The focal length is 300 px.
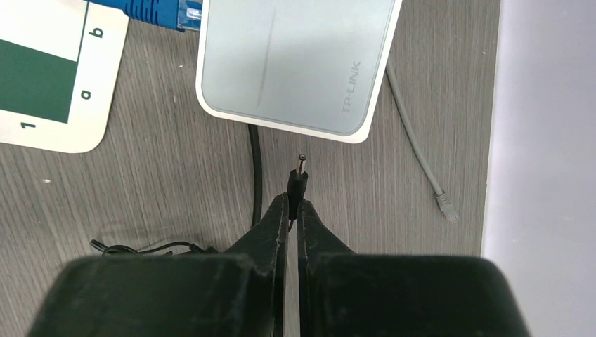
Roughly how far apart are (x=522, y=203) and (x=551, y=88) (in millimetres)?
134

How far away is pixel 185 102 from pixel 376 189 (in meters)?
0.188

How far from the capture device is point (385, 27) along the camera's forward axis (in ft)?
0.347

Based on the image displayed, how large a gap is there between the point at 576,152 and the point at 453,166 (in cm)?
11.4

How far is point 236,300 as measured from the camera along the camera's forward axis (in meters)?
0.036

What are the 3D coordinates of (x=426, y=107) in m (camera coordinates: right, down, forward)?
(0.127, -0.062, 0.302)

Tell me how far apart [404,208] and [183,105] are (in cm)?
23.5

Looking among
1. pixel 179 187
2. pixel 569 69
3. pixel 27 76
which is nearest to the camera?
pixel 27 76

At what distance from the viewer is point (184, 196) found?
0.721 ft

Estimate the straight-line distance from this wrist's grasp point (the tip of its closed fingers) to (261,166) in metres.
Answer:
0.096

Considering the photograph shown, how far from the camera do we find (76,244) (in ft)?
0.644

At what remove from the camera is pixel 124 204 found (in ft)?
0.669

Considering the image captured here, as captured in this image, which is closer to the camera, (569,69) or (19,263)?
(19,263)

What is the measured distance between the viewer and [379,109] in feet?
0.913

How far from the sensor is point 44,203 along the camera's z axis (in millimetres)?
185

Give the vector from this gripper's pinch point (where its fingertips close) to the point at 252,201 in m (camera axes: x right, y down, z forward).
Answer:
(-0.035, 0.009, 0.094)

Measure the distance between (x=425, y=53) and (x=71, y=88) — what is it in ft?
0.934

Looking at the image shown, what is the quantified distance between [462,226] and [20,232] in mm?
411

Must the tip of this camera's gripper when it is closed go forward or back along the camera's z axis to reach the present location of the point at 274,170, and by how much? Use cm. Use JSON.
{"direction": "forward", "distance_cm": 9.6}

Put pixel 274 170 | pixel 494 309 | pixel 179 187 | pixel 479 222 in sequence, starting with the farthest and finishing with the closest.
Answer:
pixel 479 222 > pixel 274 170 > pixel 179 187 > pixel 494 309

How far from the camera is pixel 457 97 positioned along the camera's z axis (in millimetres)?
317

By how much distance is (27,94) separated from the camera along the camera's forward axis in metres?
0.170

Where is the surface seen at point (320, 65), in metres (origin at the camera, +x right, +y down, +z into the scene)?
(0.007, -0.038, 0.111)

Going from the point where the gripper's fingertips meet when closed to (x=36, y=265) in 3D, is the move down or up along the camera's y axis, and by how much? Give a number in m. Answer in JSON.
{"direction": "down", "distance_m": 0.044}

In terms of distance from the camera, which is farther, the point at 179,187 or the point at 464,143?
the point at 464,143

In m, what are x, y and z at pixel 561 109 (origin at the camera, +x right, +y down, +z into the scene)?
(0.267, -0.062, 0.308)

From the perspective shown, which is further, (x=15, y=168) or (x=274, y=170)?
(x=274, y=170)
